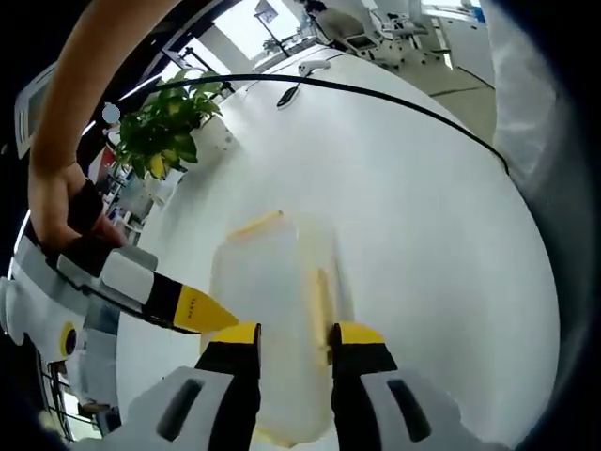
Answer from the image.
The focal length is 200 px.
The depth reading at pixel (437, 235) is 0.154 m.
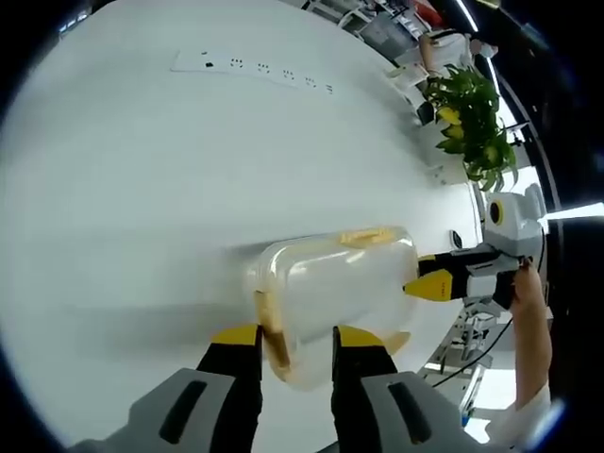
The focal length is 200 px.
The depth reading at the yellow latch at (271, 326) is 0.110 m.
